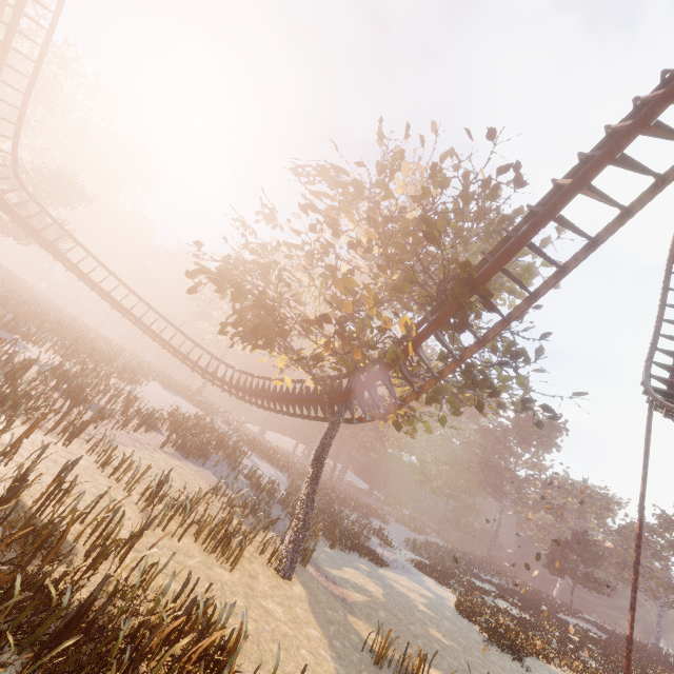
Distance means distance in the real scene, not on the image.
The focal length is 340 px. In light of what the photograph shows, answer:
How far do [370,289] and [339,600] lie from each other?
42.3 feet

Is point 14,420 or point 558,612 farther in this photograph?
point 558,612

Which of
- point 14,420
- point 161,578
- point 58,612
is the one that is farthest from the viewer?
point 14,420

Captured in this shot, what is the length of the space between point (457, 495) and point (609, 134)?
8107cm

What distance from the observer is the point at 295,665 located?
27.7ft

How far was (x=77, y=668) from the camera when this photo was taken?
4.83m

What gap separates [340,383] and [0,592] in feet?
38.6

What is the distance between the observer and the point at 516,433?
58844 mm

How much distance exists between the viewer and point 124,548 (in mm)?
8391

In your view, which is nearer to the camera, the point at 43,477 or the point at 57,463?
the point at 43,477

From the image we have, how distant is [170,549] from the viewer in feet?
31.6

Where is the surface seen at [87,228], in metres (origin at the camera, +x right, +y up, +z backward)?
(-42.13, 18.44, -57.00)

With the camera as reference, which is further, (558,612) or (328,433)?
(558,612)

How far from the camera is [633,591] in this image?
10.8m

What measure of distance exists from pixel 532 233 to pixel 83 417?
702 inches

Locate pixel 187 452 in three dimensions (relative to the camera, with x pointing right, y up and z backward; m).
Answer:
(-8.69, -6.73, -19.66)

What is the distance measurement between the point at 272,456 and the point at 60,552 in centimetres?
3158

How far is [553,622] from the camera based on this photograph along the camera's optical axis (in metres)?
28.7

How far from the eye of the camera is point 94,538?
798 centimetres

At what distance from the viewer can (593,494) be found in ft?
193

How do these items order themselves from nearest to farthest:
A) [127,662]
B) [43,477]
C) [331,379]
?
1. [127,662]
2. [43,477]
3. [331,379]

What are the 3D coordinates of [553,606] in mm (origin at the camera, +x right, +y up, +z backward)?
(25507, -31713, -39719)

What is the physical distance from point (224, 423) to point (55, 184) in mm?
28430
